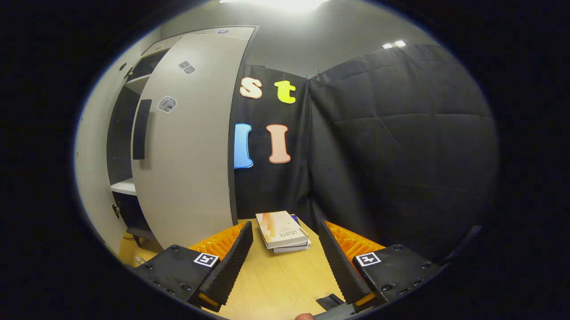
[INFO] extra camera distance the spot at pixel x=295, y=122 compared to the spot at pixel x=315, y=268: 26.9 in
[INFO] extra camera distance the spot at pixel x=311, y=97 compared to the spot at pixel x=246, y=157: 11.9 in
[INFO] extra camera distance the spot at pixel x=295, y=88 compared to the spot at pixel x=362, y=118: 14.3 in
[INFO] the spot at pixel x=285, y=167 depth value: 39.8 in
[INFO] real distance the spot at pixel x=315, y=268 to the spot at pixel x=295, y=88: 54.5 in
[INFO] the spot at pixel x=311, y=97 to the spot at pixel x=362, y=118 dist: 22.1 in
[INFO] direct distance the spot at pixel x=246, y=157–the spot at pixel x=285, y=167: 12.7 in
